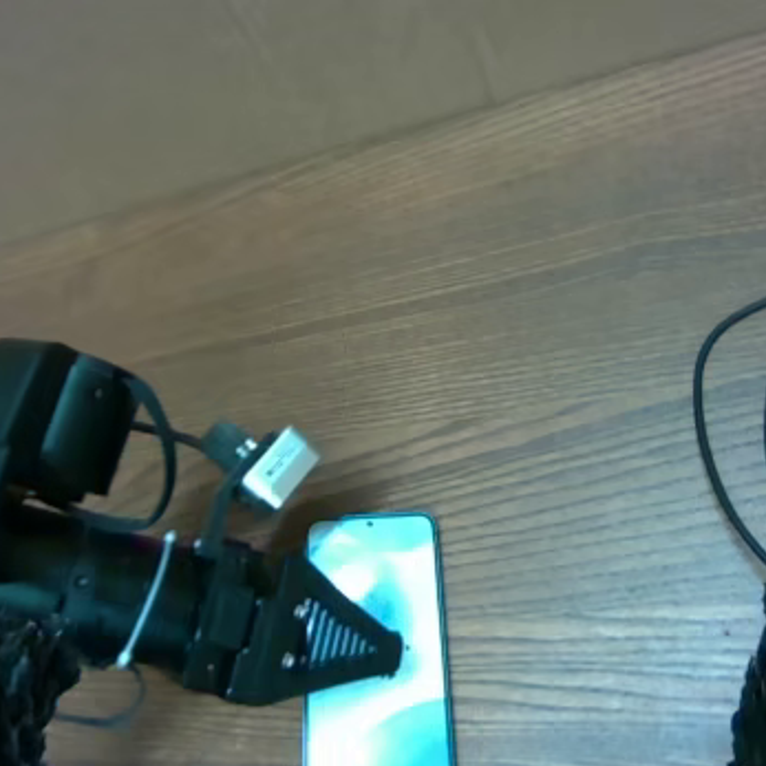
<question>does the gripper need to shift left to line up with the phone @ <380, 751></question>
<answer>Yes</answer>
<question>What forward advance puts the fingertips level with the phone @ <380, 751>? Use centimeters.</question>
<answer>Approximately 19.1 cm</answer>
